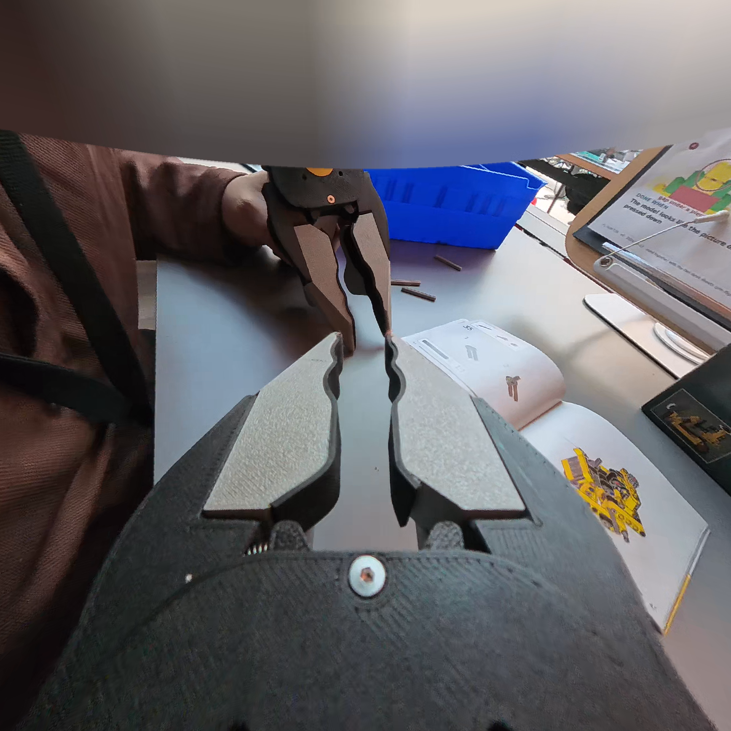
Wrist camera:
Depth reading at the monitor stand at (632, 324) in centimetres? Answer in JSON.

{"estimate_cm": 39.5}

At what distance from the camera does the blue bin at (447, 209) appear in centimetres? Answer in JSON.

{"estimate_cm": 40.2}

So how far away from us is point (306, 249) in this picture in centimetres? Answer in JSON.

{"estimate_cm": 22.4}

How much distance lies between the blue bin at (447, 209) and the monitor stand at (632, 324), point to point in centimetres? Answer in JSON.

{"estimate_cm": 28.1}

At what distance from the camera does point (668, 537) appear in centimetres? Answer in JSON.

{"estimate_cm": 19.7}

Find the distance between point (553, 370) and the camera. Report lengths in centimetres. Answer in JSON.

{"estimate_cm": 26.1}

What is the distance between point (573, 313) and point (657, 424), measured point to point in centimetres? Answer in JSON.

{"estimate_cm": 16.6}

